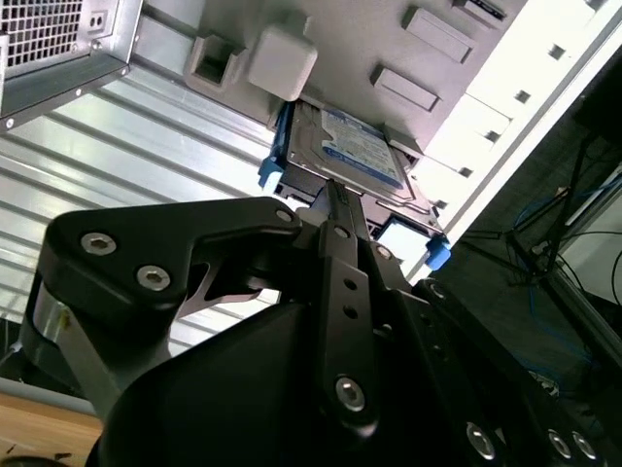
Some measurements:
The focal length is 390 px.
[request] At what distance from the camera does pixel (80, 428) appear? A rough figure will do.
[reply] 83 cm
[request] What's the distance from my viewpoint to pixel (466, 64)? A rough figure will do.
[reply] 31 cm
[request] distance camera pixel (319, 126)
A rough figure will do.
[reply] 26 cm
[request] Measure how far pixel (80, 428) and pixel (125, 392) are from each other. A rough figure will do.
[reply] 99 cm
